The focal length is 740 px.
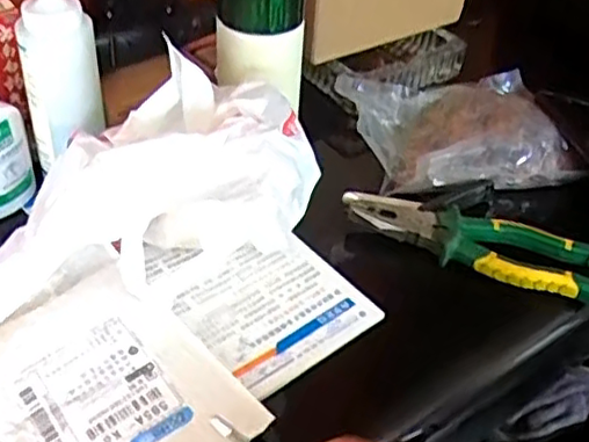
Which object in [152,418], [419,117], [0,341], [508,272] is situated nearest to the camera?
[152,418]

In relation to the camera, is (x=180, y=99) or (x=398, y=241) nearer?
(x=180, y=99)

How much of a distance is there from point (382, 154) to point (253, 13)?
151mm

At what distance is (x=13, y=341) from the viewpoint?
1.534 feet

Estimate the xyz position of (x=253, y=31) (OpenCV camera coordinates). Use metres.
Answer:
(-0.030, -0.137, 0.534)

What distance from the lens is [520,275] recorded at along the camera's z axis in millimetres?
516

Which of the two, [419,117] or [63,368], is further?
[419,117]

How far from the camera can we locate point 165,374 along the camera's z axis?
44.1 cm

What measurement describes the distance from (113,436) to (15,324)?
110 mm

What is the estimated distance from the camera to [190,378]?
17.35 inches

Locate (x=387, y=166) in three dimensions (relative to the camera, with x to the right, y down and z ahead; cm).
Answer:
(7.4, -4.3, 58.3)

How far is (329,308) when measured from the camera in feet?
1.660

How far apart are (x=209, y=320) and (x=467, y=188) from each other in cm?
23.4

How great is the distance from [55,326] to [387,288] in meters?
0.244

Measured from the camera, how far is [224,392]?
17.12 inches

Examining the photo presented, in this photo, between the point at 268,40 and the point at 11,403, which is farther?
the point at 268,40

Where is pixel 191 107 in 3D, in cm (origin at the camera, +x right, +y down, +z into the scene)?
(-6.6, -7.3, 47.7)

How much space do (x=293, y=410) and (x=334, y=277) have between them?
128mm

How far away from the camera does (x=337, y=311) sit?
50.3cm

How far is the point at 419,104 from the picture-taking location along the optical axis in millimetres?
645

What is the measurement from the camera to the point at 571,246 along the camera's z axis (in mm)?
539

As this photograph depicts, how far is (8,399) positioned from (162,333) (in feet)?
0.301

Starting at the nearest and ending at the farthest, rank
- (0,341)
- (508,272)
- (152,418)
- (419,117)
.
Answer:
1. (152,418)
2. (0,341)
3. (508,272)
4. (419,117)
